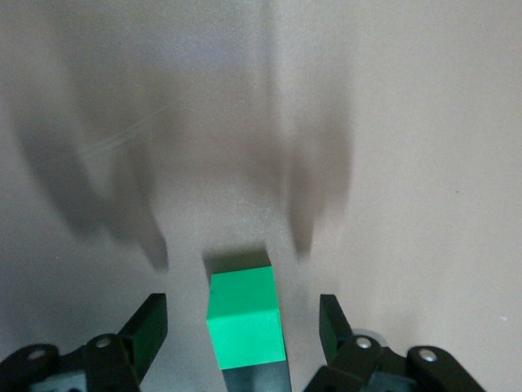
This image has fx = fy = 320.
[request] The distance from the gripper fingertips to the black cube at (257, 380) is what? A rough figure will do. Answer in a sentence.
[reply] I estimate 3 cm.
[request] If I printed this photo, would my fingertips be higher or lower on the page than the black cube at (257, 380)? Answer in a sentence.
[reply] The fingertips are higher in the photo.
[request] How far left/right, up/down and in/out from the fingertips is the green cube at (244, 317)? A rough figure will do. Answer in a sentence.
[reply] Move the gripper 0 cm to the right, 1 cm up and 2 cm back.
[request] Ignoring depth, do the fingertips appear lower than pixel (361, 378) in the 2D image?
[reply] No.
